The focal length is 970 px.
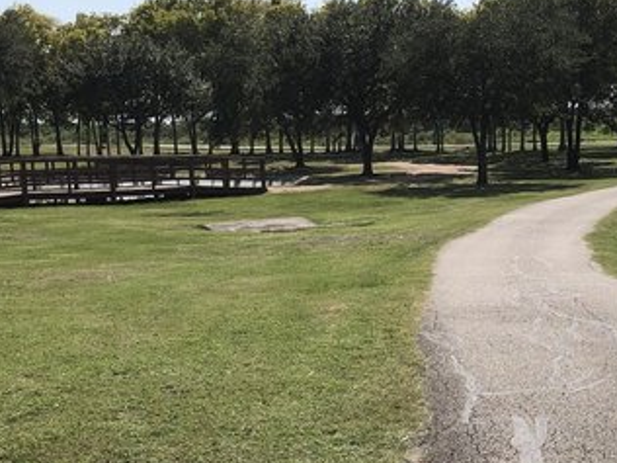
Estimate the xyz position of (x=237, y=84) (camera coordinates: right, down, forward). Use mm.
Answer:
(-5533, -11529, 76719)

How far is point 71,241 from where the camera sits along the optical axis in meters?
22.1

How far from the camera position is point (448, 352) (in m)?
9.46

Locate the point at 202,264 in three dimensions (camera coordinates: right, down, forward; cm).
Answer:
(-187, 58, 1752)

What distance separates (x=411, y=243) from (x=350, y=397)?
1138 cm

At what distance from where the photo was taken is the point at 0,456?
23.1ft

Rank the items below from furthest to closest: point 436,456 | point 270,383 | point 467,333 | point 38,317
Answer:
point 38,317
point 467,333
point 270,383
point 436,456

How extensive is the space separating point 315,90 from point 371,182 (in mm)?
10884

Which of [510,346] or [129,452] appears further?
[510,346]

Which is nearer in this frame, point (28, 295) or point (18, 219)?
point (28, 295)

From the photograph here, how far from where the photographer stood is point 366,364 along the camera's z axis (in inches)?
358

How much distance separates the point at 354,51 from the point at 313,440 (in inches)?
1861

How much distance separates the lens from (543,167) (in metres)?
56.2

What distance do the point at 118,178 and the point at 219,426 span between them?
102 feet

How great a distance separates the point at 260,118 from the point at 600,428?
60.7 metres

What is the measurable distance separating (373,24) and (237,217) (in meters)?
28.0

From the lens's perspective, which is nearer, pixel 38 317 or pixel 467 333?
pixel 467 333

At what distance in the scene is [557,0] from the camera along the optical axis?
169 feet

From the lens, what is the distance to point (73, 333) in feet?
37.1

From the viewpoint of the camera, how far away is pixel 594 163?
5702 cm

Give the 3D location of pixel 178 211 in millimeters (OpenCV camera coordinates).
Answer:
(-4042, -626, 30967)

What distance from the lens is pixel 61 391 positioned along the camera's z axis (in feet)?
28.5

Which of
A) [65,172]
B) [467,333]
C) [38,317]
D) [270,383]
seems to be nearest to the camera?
[270,383]
